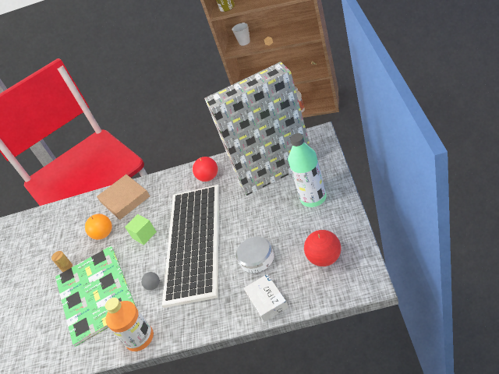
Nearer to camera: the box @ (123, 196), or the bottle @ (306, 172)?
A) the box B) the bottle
B) the bottle
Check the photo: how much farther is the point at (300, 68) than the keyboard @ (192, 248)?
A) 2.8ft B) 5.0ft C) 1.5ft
B) 5.0ft
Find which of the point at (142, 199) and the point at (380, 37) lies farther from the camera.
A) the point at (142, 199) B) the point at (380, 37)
B) the point at (380, 37)
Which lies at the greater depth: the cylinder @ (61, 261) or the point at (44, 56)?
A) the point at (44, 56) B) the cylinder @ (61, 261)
A) the point at (44, 56)
